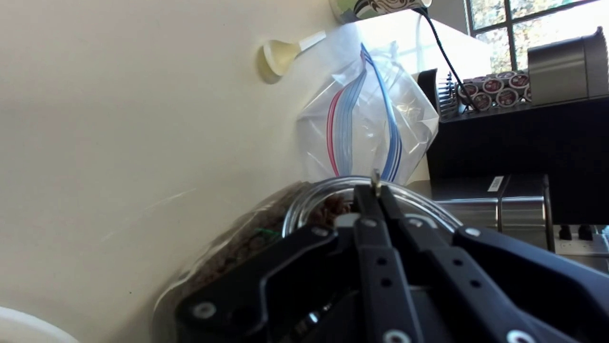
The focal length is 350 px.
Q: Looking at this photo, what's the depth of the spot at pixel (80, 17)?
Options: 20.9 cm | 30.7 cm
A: 20.9 cm
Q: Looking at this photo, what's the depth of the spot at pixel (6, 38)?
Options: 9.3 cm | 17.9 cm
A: 17.9 cm
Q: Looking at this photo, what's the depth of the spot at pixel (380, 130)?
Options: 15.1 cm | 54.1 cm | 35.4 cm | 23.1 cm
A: 35.4 cm
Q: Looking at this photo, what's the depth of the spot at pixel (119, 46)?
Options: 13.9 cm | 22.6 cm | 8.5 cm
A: 22.6 cm
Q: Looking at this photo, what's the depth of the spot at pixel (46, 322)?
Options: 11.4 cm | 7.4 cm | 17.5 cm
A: 17.5 cm
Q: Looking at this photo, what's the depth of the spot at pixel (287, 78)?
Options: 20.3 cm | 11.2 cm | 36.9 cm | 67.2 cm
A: 36.9 cm
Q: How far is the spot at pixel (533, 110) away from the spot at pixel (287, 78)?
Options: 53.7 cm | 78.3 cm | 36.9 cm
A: 53.7 cm
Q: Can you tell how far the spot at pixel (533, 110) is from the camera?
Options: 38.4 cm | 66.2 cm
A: 66.2 cm
